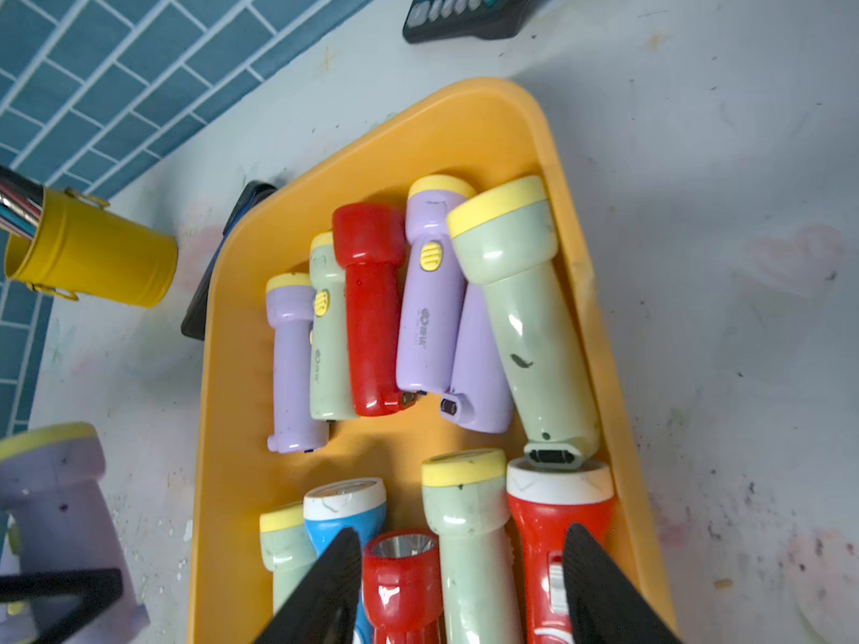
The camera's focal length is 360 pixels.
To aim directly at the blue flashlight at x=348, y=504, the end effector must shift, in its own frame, down.
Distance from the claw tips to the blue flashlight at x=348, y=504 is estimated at 5.2 in.
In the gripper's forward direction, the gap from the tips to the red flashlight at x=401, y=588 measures 1.8 in.
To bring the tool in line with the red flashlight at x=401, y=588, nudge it left.
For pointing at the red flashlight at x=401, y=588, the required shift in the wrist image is down.
